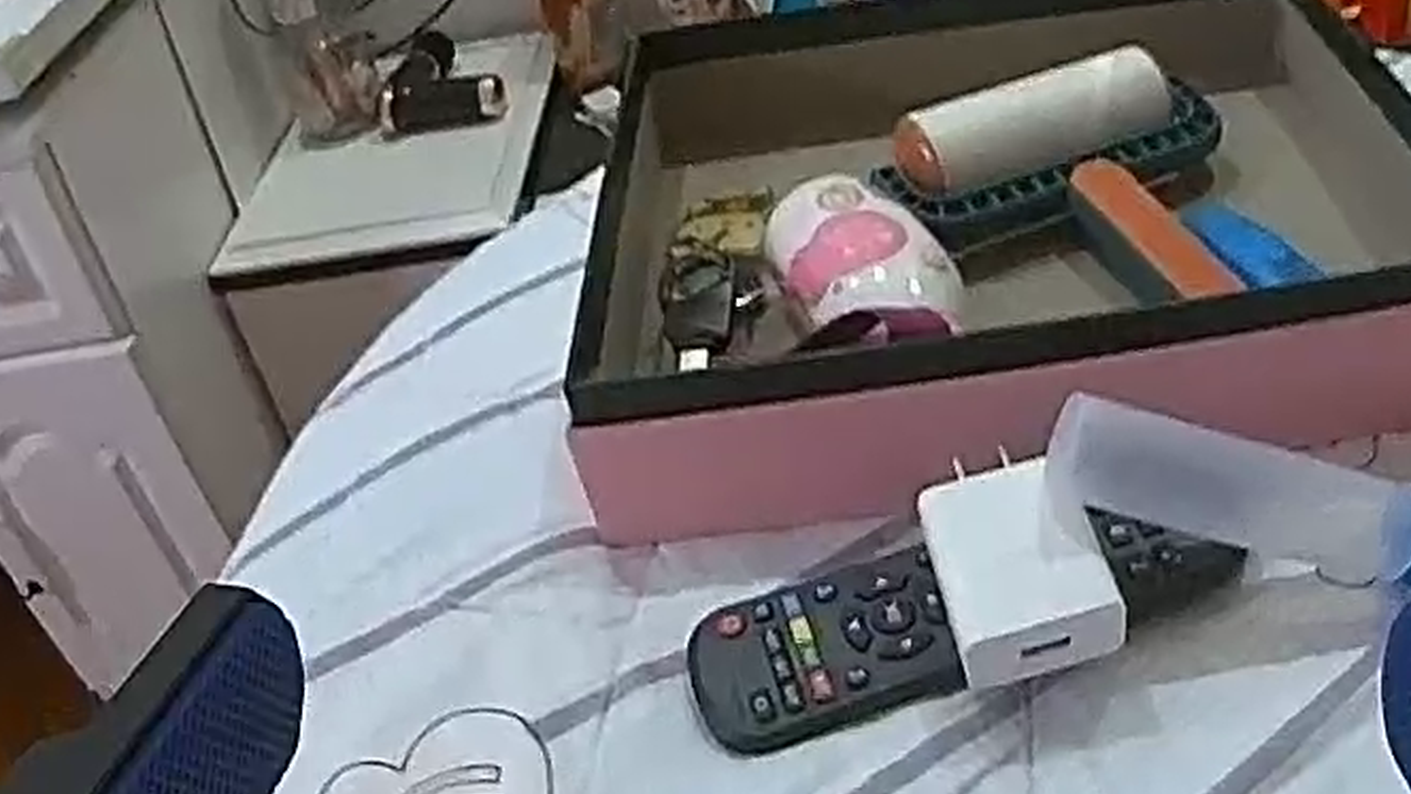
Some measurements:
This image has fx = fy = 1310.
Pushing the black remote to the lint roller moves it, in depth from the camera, farther
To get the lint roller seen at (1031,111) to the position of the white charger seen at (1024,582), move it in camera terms 27mm to the left, 123mm down and 171mm back.
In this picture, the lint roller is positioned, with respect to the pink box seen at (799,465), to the right.
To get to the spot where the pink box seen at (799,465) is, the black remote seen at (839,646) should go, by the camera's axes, 11mm to the left, 40mm up and 37mm forward.
